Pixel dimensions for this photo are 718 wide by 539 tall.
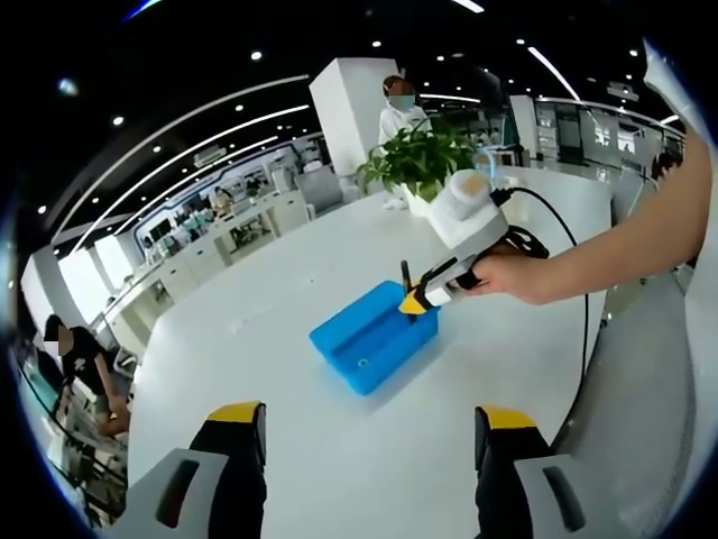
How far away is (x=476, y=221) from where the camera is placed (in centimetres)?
20.3

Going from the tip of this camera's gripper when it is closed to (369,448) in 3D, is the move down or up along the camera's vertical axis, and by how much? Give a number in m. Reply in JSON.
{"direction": "down", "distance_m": 0.126}

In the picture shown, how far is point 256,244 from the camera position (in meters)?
3.327

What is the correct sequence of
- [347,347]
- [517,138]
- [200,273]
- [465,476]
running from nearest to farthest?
[465,476], [347,347], [517,138], [200,273]

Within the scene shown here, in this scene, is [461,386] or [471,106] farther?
[471,106]

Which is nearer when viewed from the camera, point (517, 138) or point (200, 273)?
point (517, 138)

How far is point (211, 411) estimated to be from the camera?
1.044ft

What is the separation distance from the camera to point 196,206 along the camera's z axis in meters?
3.375

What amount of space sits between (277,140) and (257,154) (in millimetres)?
487

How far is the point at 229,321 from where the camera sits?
1.799 feet

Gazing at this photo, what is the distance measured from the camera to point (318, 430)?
27.0 centimetres

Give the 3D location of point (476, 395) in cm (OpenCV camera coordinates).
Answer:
(12.7, 12.9, 25.7)

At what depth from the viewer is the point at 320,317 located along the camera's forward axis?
469 mm

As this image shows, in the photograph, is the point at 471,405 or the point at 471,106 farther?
the point at 471,106

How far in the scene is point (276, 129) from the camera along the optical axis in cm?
365.9

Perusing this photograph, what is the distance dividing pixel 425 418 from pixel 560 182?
4.296 ft

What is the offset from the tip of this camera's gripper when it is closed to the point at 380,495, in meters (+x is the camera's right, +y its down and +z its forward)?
(0.004, 0.159, 0.070)

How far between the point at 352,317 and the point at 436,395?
18.3 cm

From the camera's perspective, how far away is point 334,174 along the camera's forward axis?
241.9 cm

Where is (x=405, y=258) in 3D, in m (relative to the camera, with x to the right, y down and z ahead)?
(0.077, -0.079, 0.569)

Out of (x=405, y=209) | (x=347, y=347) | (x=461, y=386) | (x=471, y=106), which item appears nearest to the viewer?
(x=461, y=386)

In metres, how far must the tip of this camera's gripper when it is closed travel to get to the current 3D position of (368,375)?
0.176

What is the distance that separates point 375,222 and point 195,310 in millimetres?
729

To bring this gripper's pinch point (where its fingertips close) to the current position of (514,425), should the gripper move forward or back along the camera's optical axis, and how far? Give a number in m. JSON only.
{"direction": "back", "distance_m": 0.039}

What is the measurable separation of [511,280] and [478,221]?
71 mm

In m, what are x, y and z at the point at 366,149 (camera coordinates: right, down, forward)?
(-0.091, -1.746, 2.571)

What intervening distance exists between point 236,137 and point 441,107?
4211 millimetres
